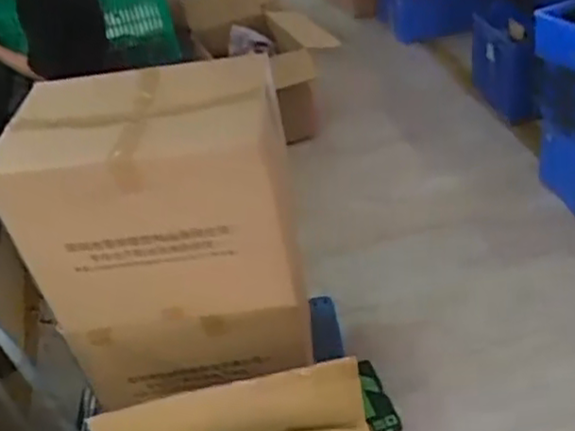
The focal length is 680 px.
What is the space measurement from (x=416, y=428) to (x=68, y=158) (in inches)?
46.72

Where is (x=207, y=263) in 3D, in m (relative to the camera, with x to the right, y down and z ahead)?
(-0.158, 0.096, 1.352)

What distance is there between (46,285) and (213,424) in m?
0.447

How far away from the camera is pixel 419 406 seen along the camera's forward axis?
1.964m

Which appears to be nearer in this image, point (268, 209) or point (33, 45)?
point (268, 209)

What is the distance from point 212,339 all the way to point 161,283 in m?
0.209

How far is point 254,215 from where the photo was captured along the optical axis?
1.318 m

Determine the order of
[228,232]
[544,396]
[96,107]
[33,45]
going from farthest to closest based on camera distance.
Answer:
[33,45] > [544,396] > [96,107] > [228,232]

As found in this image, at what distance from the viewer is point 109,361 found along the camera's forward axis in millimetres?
1538

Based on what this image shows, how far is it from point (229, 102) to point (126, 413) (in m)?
0.601

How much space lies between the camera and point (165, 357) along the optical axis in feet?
5.044

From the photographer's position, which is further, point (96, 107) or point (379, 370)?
point (379, 370)

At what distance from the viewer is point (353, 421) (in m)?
1.339

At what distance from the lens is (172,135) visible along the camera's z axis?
3.813ft

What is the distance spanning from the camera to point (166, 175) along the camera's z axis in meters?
1.226

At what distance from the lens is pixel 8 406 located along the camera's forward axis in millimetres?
1730

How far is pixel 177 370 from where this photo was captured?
1.565m

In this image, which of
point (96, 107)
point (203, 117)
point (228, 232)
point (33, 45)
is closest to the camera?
point (203, 117)

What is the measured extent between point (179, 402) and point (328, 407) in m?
0.286

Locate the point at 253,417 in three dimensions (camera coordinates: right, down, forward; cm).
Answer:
(-6.4, 38.3, 127.5)

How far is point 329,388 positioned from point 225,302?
0.308 m

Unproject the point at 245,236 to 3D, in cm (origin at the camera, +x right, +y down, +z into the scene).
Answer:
(-8.2, 4.1, 133.4)

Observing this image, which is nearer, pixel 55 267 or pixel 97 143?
pixel 97 143
